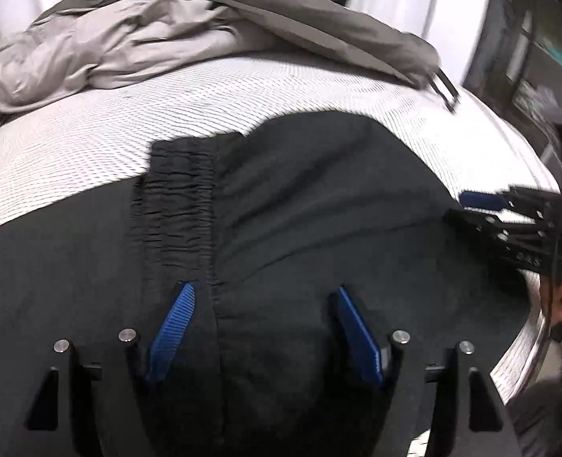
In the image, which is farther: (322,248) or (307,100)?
(307,100)

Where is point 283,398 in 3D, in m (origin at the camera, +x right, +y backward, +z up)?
(0.003, -0.111, -0.091)

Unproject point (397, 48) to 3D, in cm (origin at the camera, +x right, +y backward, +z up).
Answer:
(29.7, -43.7, 43.8)

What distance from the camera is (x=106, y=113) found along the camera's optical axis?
12.11 inches

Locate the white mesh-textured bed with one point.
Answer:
(83, 139)

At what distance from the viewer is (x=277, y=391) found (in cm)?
11.3

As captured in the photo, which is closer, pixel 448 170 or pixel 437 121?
pixel 448 170

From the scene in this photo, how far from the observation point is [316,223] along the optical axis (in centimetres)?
17.9

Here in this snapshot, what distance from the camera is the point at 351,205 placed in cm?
18.9

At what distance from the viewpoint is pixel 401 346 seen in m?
0.071

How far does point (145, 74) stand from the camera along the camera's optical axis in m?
0.396

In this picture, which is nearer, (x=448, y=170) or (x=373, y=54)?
(x=448, y=170)

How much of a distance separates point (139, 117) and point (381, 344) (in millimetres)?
398

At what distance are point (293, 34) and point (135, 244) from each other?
589mm

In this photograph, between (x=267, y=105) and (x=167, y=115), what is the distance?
0.155 meters

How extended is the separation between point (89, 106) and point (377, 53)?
0.642 m

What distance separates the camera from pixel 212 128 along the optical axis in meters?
0.301

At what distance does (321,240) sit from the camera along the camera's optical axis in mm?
173
